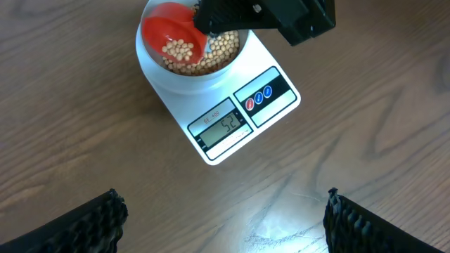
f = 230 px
Compute the distance along the gripper's forward axis from the finger tips to the pale bowl @ (152, 67). In cm, please.
=> The pale bowl @ (152, 67): 18.2 centimeters.
Compute the distance along the gripper's forward axis from the finger tips to the white scale @ (282, 112). In cm, please.
=> The white scale @ (282, 112): 20.8 centimeters.
Compute the lateral displacement of the white scale @ (282, 112) from the center of the fingertips. In cm, please.
=> From here, 7.3 centimeters to the right.
How do I reposition the tool tip sideways and up or down so it's aimed at the pale bowl @ (152, 67)? In cm, please.
=> Needs 8.2 centimeters to the left and 2.1 centimeters up to point at the pale bowl @ (152, 67).
